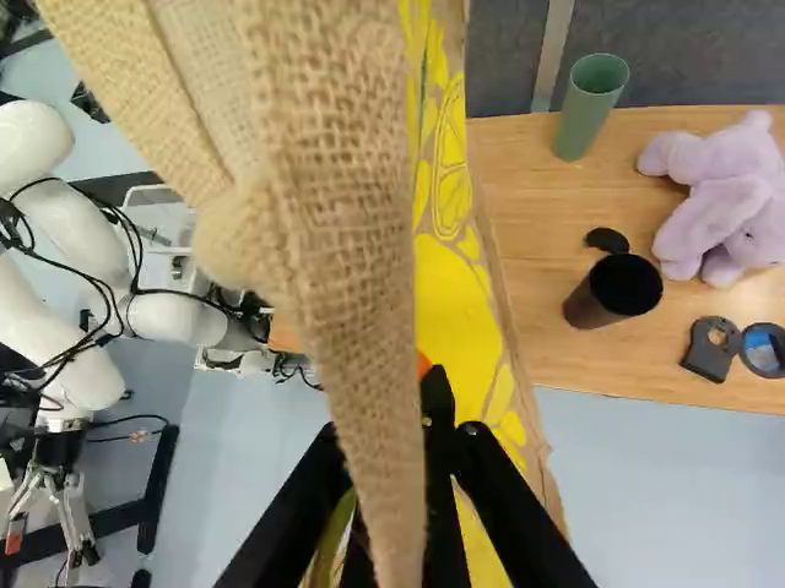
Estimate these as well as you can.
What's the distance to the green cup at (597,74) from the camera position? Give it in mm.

I'd say 501 millimetres.

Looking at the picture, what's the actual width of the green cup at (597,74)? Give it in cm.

Roughly 8.0 centimetres.

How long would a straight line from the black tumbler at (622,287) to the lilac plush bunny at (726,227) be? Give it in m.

It's about 0.150 metres.

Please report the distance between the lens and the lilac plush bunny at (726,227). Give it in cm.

It's roughly 39.8 centimetres from the lens.

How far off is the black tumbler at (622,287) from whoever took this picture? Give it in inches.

I'd estimate 17.7 inches.

